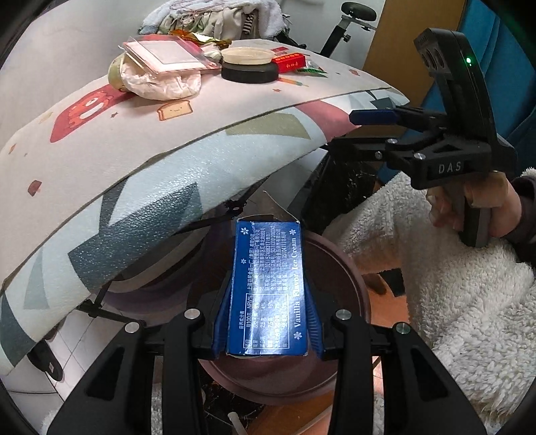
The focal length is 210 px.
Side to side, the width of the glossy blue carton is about 1.5 inches.
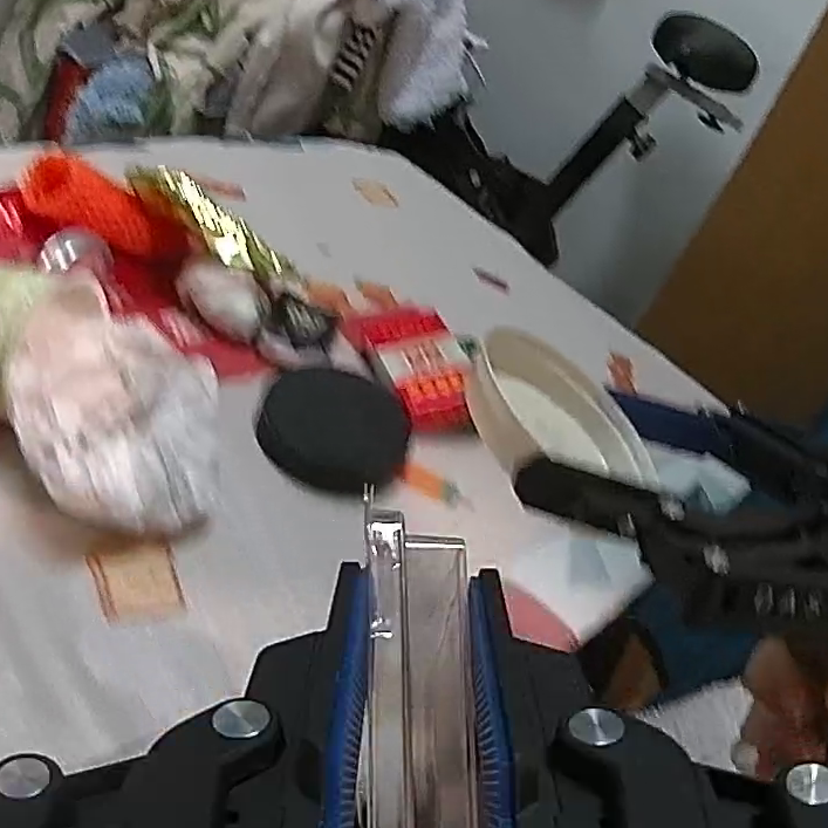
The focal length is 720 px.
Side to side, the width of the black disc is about 3.4 inches.
